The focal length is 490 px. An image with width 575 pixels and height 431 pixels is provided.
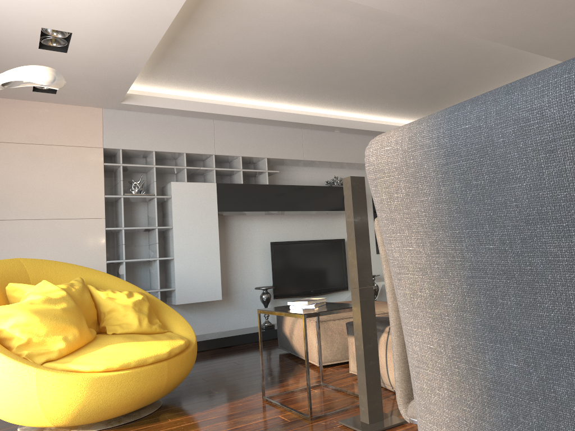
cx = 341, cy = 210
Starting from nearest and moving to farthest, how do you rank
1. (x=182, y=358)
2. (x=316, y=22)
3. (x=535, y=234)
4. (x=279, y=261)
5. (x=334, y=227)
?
1. (x=535, y=234)
2. (x=182, y=358)
3. (x=316, y=22)
4. (x=279, y=261)
5. (x=334, y=227)

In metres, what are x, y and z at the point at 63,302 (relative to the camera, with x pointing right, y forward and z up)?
(-1.63, 2.90, -0.54)

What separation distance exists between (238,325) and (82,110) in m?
2.85

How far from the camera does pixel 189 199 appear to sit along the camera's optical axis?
5280 mm

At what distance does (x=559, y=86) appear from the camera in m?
0.32

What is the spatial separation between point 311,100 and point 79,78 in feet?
7.98

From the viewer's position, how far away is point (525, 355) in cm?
38

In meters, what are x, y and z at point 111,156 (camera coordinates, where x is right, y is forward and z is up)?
(-2.44, 5.23, 0.58)

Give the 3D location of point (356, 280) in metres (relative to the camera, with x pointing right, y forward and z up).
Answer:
(0.08, 2.53, -0.36)

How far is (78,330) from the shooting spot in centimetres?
281

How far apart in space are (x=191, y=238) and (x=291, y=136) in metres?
1.78

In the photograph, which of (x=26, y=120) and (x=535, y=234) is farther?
(x=26, y=120)

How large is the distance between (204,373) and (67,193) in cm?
218

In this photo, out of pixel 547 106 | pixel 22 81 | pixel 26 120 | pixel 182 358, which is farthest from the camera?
pixel 26 120

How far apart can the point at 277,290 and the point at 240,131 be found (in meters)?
1.95

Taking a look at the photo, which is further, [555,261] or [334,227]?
[334,227]

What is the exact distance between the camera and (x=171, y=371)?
2983 millimetres

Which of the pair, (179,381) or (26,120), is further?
(26,120)

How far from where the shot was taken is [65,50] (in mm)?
3649

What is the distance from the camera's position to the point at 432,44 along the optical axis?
440cm

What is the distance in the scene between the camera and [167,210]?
5.34 meters

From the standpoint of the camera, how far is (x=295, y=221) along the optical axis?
6.41 metres

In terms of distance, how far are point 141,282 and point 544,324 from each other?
214 inches
